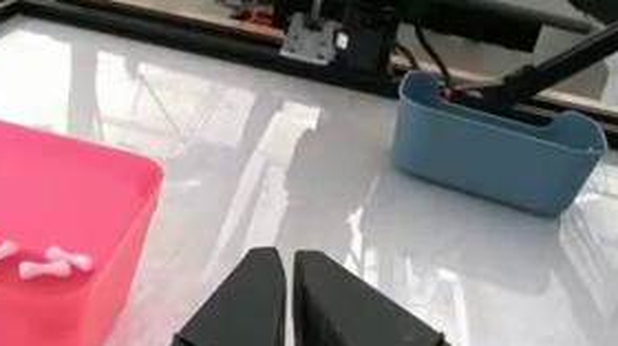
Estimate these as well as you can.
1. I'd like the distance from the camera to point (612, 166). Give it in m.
0.697 m.
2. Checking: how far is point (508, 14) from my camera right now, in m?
1.017 m.
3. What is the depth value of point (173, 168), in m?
0.489 m.
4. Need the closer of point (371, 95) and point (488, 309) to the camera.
Point (488, 309).
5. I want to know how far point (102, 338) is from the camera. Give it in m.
0.314 m.
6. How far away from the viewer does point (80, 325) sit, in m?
0.252 m.
